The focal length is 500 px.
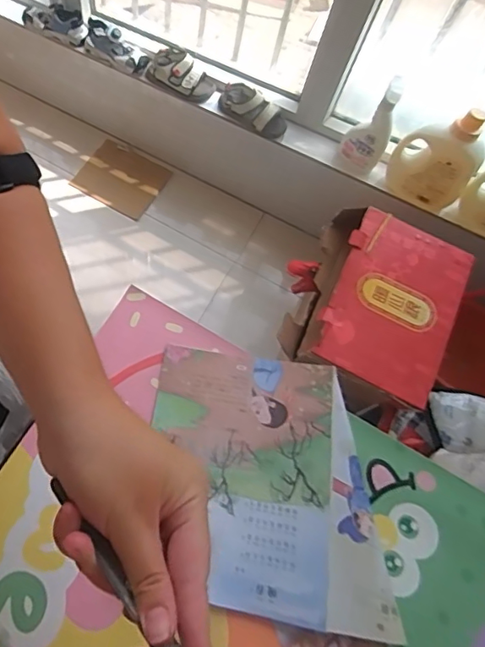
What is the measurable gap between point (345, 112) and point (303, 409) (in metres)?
1.03

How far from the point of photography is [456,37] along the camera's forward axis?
1.03 m

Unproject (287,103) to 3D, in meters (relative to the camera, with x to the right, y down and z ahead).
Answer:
(0.113, -0.614, 1.305)

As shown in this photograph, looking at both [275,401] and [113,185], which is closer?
[275,401]

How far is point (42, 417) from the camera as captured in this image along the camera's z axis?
0.28 m

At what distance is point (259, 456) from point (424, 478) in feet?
0.51

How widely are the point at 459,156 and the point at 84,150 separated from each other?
114.4 centimetres

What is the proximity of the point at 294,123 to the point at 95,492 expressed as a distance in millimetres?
1270

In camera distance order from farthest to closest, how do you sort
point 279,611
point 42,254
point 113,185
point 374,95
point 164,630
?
point 113,185
point 374,95
point 279,611
point 42,254
point 164,630

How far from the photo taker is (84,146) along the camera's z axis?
1602mm

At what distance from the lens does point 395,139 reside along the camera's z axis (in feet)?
4.33

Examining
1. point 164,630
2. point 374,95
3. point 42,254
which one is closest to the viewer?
point 164,630

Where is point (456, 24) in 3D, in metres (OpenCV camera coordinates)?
(0.432, -0.628, 1.011)

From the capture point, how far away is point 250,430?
51.4cm

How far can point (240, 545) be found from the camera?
0.49m

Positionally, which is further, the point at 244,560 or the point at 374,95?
the point at 374,95

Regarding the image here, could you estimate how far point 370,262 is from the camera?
1129 millimetres

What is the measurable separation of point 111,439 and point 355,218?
99.0cm

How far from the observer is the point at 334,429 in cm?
51.1

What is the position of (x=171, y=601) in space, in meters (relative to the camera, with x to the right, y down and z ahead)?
(-0.040, 0.128, 0.270)

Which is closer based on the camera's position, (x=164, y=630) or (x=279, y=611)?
(x=164, y=630)

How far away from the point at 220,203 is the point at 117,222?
349 millimetres

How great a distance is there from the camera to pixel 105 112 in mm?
1661
